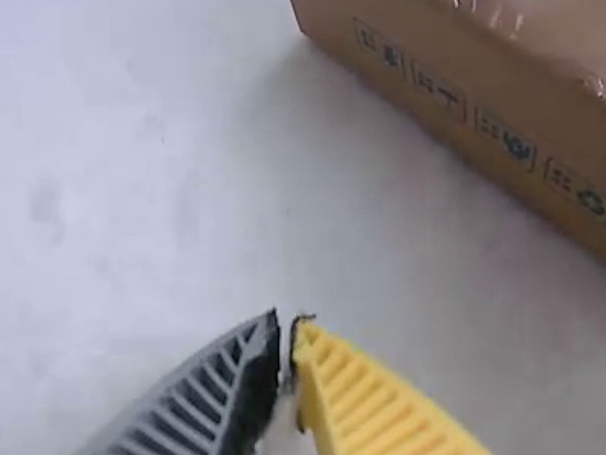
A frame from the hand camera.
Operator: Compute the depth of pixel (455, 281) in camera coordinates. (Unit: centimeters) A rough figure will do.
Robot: Approximately 18cm.
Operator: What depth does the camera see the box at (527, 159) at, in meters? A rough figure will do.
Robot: Approximately 0.17m.
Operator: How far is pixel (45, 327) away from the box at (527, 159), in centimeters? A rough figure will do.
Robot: Approximately 14cm.
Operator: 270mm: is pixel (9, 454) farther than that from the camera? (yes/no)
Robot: No.
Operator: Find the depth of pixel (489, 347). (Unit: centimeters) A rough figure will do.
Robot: Approximately 17cm.
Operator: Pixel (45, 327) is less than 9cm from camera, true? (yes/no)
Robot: No.
